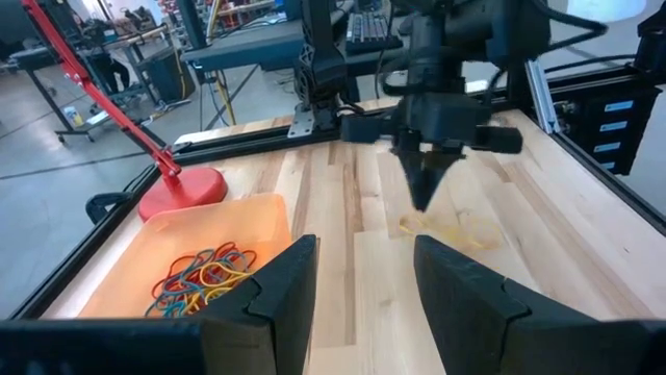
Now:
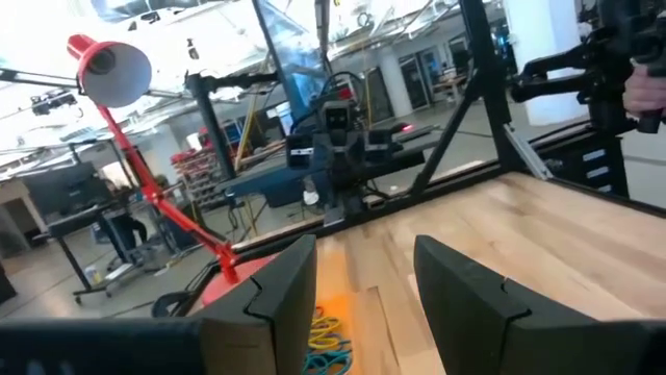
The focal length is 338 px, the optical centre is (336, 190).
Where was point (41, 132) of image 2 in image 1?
out of view
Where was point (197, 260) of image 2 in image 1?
[179, 119]
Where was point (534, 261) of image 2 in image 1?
hidden
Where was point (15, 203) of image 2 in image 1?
out of view
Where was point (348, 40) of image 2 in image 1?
out of view
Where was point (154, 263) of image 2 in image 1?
[138, 112]
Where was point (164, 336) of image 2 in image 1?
on the gripper
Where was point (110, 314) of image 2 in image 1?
[96, 159]
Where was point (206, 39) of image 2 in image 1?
out of view
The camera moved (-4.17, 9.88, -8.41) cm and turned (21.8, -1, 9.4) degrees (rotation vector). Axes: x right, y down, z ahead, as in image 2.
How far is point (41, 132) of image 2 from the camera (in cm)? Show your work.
Same point in image 1: out of view, so can't triangulate
Depth: about 369.7 cm
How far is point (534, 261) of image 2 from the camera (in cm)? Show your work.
Same point in image 1: hidden, so can't triangulate
Depth: about 34.2 cm
